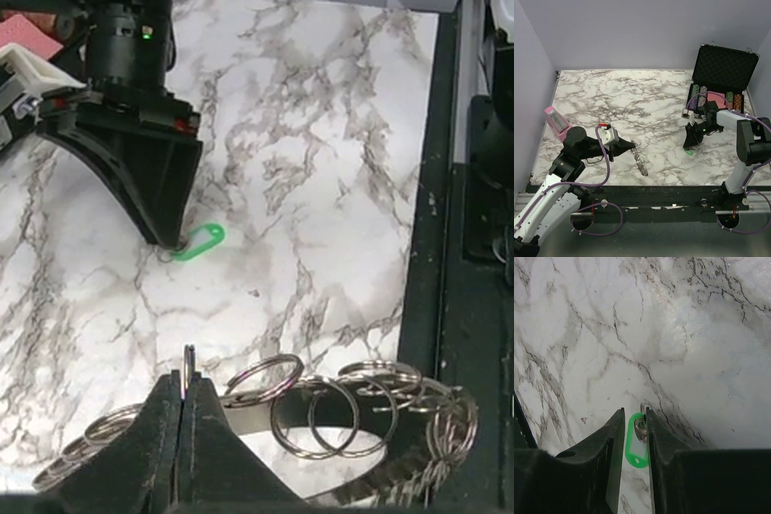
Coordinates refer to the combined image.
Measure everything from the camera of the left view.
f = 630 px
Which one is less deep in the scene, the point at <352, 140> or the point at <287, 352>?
The point at <287, 352>
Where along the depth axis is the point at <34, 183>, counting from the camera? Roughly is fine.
54 centimeters
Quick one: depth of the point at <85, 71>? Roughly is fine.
43 centimeters
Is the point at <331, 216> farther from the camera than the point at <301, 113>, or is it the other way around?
The point at <301, 113>
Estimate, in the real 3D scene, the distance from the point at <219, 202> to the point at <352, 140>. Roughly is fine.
14 centimeters
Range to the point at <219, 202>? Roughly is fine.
53 centimeters
